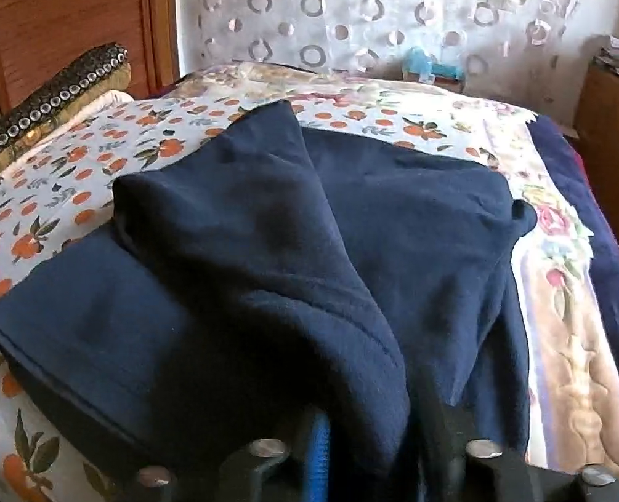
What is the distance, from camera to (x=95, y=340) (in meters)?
0.15

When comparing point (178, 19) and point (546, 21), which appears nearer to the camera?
point (546, 21)

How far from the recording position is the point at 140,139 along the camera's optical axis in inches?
17.27

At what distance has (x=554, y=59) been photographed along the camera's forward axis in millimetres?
1599

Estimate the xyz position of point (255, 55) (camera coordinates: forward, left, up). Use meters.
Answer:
(2.079, 0.363, 1.169)

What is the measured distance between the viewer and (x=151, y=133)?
452 mm

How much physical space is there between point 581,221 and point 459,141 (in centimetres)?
52.1

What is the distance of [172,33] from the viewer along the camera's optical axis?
204.0 cm

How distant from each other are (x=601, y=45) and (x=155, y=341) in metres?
2.40

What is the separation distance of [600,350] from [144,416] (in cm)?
57.3

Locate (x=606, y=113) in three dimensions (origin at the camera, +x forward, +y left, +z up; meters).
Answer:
(1.373, -1.406, 0.724)

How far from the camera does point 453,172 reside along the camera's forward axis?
27.6 centimetres

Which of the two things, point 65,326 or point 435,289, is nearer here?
point 65,326

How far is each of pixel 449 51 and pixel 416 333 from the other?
2.08 m

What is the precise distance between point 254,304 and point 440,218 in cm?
14.8

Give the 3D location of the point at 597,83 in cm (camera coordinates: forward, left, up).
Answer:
(145.6, -144.8, 93.5)

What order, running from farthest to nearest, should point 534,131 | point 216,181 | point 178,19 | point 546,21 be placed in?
point 178,19
point 546,21
point 534,131
point 216,181

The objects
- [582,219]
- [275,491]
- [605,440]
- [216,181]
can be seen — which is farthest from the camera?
[582,219]

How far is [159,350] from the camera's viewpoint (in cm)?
15.2

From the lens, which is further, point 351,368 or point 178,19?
point 178,19

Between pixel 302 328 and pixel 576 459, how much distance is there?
0.42 m

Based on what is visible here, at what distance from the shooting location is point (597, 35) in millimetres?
1414

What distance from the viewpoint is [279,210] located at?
19.3 centimetres
